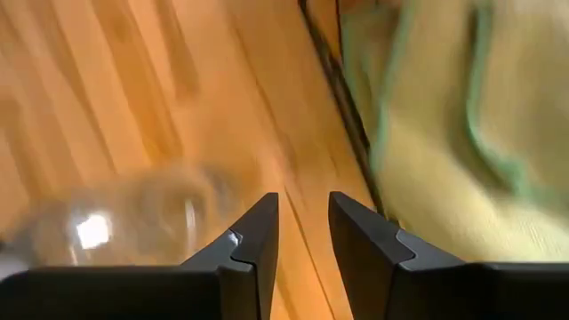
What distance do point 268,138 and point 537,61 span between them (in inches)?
8.30

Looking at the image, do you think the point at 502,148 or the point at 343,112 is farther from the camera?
the point at 343,112

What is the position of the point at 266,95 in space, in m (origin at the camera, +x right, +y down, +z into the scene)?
(-0.017, -0.064, 0.295)

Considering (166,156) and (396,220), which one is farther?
(166,156)

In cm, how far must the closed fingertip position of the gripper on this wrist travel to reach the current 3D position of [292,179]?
18.6

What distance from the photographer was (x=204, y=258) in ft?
0.198

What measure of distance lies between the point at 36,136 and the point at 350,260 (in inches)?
16.27

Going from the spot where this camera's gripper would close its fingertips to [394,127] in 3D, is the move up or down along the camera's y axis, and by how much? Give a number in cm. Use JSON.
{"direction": "up", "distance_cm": 3.7}

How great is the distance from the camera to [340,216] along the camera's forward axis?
3.59 inches

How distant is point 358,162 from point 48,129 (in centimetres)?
36.0

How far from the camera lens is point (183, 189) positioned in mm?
316

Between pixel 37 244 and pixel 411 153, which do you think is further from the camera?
pixel 37 244

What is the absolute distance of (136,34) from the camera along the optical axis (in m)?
0.315

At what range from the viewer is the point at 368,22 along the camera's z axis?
0.685ft

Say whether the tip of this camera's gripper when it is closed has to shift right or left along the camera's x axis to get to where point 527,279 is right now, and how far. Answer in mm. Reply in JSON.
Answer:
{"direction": "right", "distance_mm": 19}

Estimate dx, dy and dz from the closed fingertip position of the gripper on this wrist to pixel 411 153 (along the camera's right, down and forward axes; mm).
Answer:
(61, -22, 53)

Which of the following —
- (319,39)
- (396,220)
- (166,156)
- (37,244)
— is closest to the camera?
(396,220)

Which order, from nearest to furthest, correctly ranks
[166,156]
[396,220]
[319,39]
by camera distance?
[396,220] < [319,39] < [166,156]

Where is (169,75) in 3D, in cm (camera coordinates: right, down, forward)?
(-12.3, -9.0, 31.1)

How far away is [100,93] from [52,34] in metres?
0.092

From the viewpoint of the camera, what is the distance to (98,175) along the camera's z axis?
0.334 m

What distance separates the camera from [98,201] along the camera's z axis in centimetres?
33.6

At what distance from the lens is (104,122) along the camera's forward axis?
328mm

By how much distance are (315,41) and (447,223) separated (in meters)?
0.209

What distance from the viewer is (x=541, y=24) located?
15.2 cm

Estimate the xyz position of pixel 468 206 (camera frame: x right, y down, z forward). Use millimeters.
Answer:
(95, 24, 148)

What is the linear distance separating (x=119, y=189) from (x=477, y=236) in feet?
1.115
